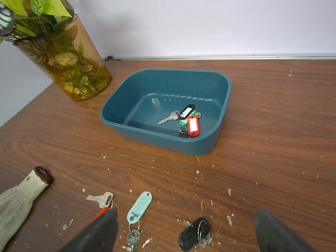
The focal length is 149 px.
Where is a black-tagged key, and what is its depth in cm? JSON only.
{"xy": [192, 235], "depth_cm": 20.6}
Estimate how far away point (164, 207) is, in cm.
24.2
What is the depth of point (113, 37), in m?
0.554
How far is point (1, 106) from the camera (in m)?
0.524
